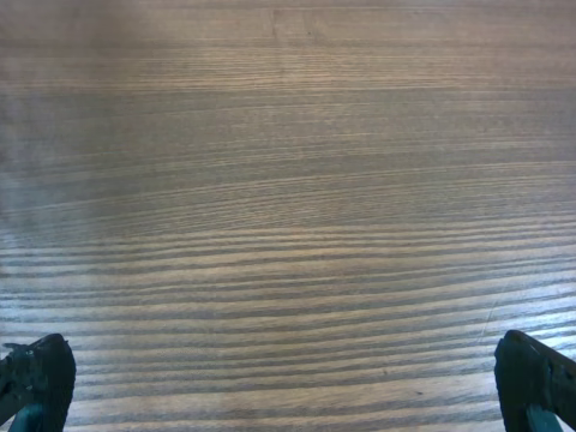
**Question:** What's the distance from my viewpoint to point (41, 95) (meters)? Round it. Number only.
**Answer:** 0.28

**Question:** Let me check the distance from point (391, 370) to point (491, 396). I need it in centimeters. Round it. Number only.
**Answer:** 6

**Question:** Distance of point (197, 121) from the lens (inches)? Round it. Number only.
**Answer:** 11

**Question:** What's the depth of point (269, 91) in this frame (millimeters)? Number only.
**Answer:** 301

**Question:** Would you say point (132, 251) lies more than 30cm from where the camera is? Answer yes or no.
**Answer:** No.

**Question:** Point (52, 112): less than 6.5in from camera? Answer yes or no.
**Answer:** No.

